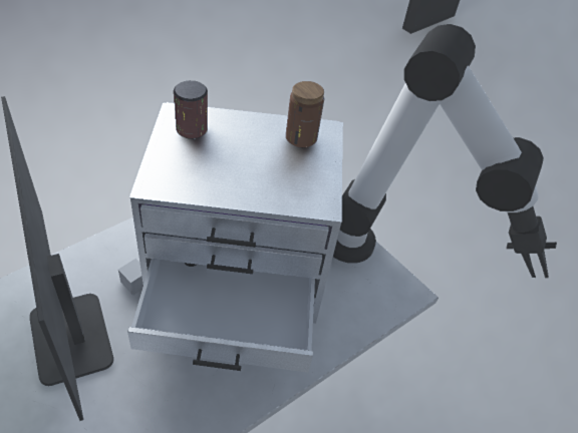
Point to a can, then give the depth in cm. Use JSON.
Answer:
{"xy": [191, 109], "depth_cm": 123.9}

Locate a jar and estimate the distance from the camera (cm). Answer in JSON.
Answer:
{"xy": [304, 113], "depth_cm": 124.2}

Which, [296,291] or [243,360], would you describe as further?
[296,291]

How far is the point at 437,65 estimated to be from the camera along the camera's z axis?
3.672ft

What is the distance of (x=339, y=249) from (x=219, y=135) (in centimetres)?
47.5

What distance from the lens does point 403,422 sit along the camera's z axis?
7.020 ft

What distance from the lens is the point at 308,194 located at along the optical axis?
1218 mm

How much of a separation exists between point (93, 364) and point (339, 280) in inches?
25.79

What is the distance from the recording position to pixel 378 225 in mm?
2792

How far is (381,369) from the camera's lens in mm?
2276

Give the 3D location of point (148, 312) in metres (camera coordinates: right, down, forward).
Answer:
(-0.319, 0.217, 1.295)

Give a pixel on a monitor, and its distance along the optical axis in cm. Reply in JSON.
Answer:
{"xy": [93, 331], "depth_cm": 135.7}

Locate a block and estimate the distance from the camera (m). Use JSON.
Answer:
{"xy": [131, 277], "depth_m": 1.420}

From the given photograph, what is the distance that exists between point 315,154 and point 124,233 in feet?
2.01

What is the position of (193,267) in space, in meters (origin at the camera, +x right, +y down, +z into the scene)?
(-0.232, 0.123, 1.394)

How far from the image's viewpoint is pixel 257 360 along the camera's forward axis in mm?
1219

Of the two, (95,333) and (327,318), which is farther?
(327,318)

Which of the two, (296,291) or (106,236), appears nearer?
(296,291)

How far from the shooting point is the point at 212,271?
1392 mm

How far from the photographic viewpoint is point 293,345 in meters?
1.28

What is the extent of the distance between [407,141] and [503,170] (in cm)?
20.9
